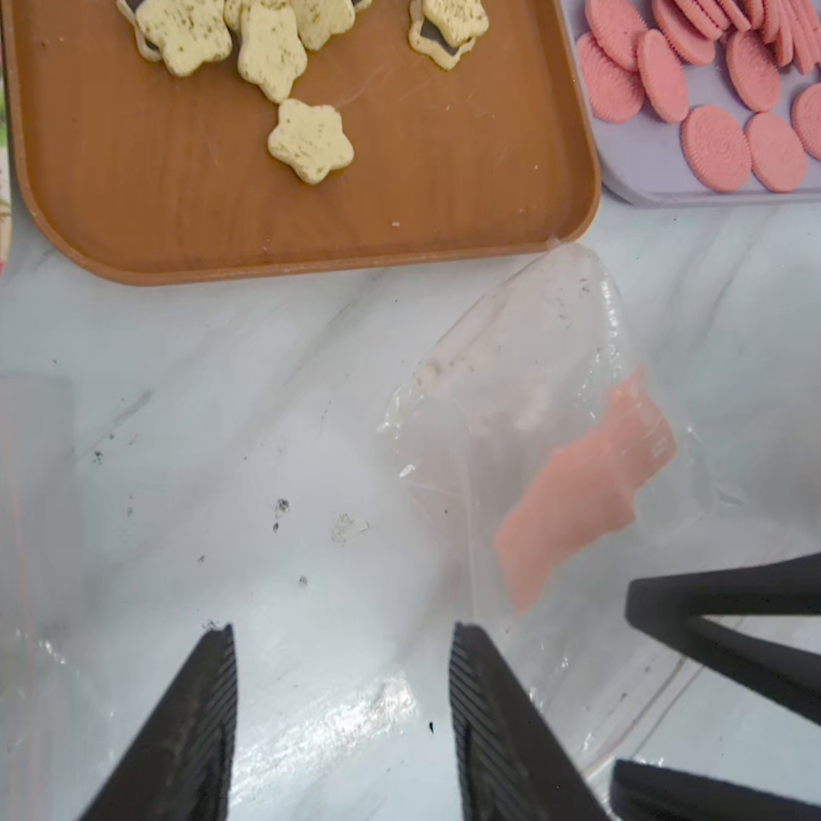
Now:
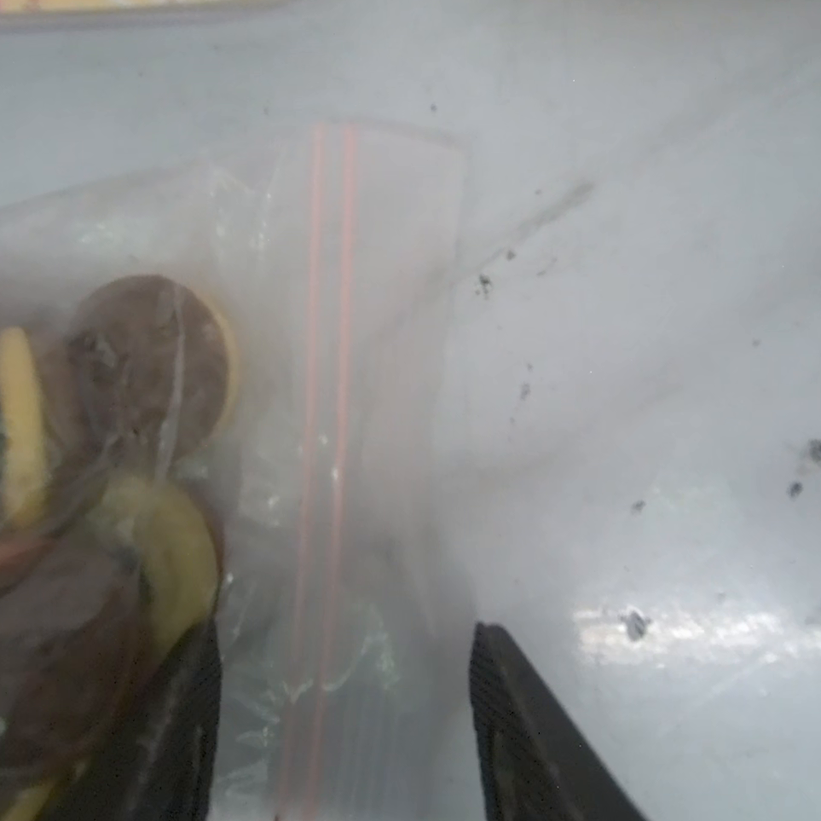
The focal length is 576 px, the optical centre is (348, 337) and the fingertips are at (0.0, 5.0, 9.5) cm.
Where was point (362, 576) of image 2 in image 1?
[46, 651]
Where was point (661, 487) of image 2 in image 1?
[211, 545]
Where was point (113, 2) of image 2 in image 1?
out of view
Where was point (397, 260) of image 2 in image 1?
[42, 452]
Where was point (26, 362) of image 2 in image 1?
out of view
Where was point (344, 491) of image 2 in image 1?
[26, 600]
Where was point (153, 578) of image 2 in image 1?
out of view
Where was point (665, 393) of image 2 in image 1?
[205, 494]
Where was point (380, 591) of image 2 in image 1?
[56, 658]
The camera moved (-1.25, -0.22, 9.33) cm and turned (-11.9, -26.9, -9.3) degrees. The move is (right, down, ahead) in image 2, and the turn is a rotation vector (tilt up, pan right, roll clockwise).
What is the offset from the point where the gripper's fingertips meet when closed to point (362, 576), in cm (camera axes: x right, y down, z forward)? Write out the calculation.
In image 1: (46, 651)
Lens distortion: small, but non-square pixels can throw off triangulation
Depth by eye ≈ 10.2 cm
Right of the camera ≈ 0.2 cm
Down from the camera ≈ 4.0 cm
From the fingertips = (right, down, depth) - fingertips = (0.2, 4.0, 10.2) - (0.0, 5.0, 9.5) = (0.2, -1.0, 0.7) cm
If I closed now, would that point be between the fingertips? maybe
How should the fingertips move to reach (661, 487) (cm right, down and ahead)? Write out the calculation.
In image 1: (211, 545)
Lens distortion: small
With the camera's turn undone = (211, 545) rotated by (11.9, 26.9, 9.3) degrees = (465, 413)
Shift in x = 465 - 661 = -196 px
Pixels from centre = 465 - 348 = 117 px
Depth = (focal length · move right - pixels from centre · move ahead) / shift = (576 · (-1.25) - 117 · 9.33) / (-196) = (-720 - 1091.61) / (-196) = -1811.61 / (-196) = 9.2 cm
Right of the camera = (x - centre x) · depth / focal length = (661 - 348) · 9.2 / 576 = 5.0 cm
Down from the camera = (y - centre y) · depth / focal length = (487 - 337) · 9.2 / 576 = 2.4 cm
From the fingertips = (right, down, depth) - fingertips = (5.0, 2.4, 9.2) - (0.0, 5.0, 9.5) = (5.0, -2.6, -0.3) cm
If I closed now, would that point be between the fingertips? no
